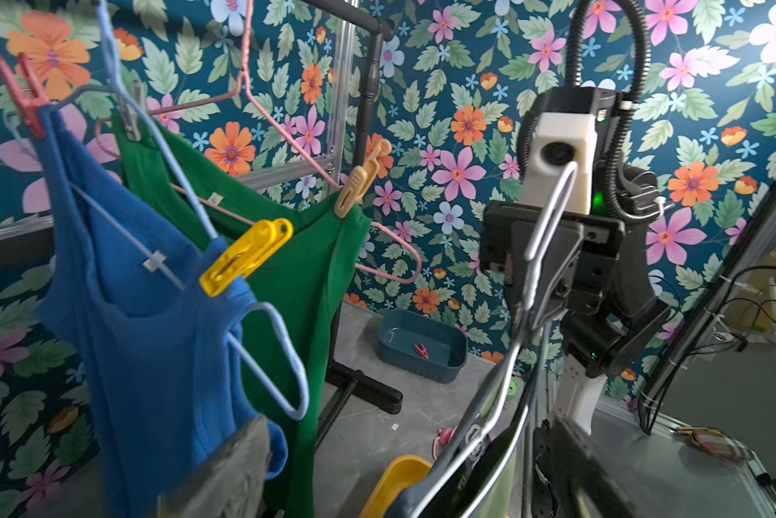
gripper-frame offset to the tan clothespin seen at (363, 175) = left: 4.3 cm, up: 1.3 cm and forward: 20.9 cm
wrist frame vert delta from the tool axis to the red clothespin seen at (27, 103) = up: 6.6 cm
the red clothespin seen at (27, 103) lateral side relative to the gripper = left
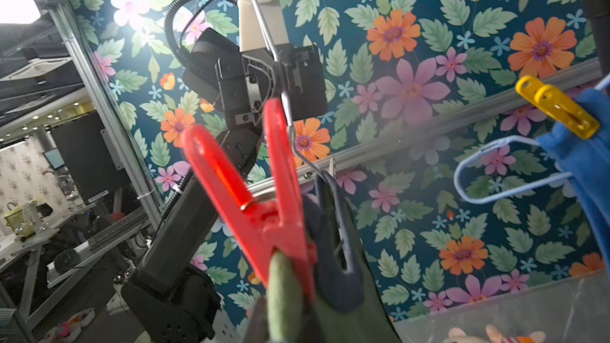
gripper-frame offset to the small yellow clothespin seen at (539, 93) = right: 15.8 cm, up: 1.1 cm and forward: 12.8 cm
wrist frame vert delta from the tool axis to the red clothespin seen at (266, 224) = up: 2.2 cm
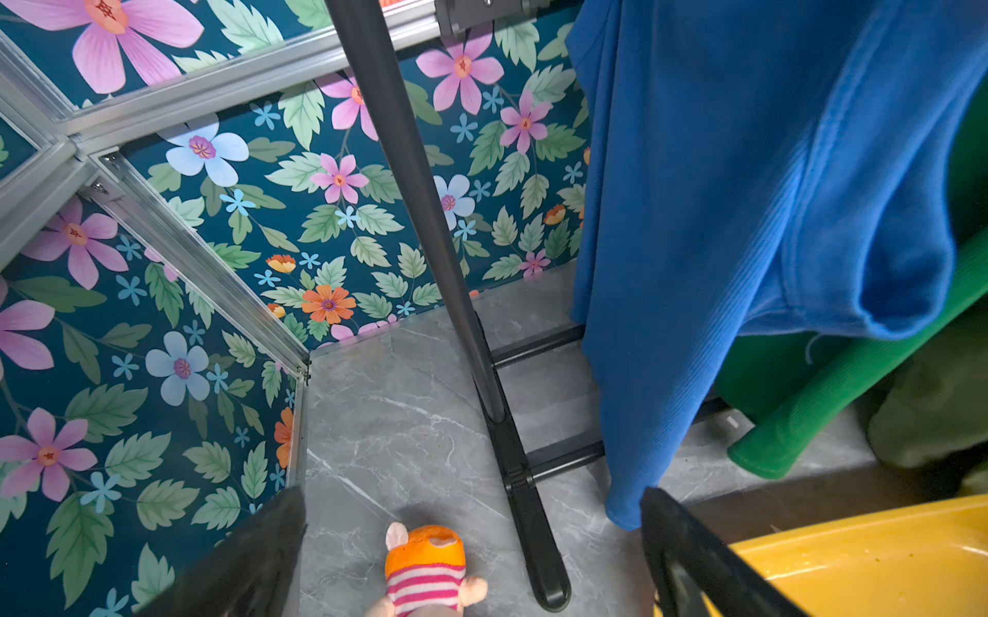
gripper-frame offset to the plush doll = left: 4.5 cm, down: 28.7 cm and forward: 12.1 cm
